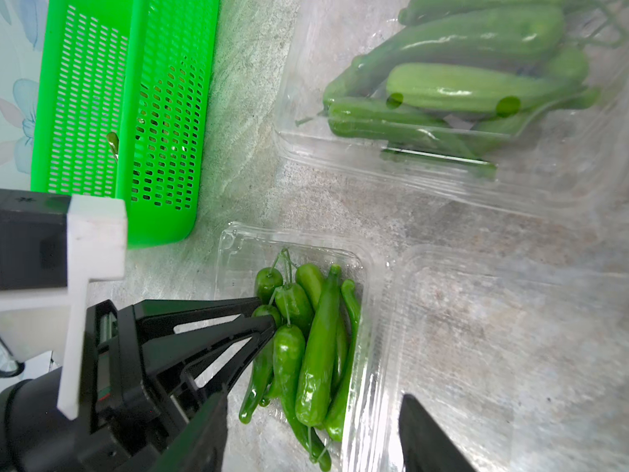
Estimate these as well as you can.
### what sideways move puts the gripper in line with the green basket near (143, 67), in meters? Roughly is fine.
Around 0.16 m left.

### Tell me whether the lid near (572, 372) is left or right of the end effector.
For the lid near (572, 372), it's right.

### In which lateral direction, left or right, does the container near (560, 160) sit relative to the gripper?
Right for the container near (560, 160).

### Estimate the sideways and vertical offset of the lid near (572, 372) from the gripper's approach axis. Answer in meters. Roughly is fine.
You'd move 0.13 m right and 0.03 m down.

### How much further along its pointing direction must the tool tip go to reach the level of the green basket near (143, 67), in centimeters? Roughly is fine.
Approximately 22 cm.

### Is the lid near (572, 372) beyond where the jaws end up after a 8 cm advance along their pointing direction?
no

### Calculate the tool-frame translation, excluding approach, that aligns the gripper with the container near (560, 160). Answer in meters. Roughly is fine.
It's 0.13 m right and 0.06 m up.

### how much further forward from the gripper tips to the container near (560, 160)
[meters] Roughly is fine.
0.10 m or so.

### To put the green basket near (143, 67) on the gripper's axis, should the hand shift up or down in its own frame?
It's up in the gripper's frame.

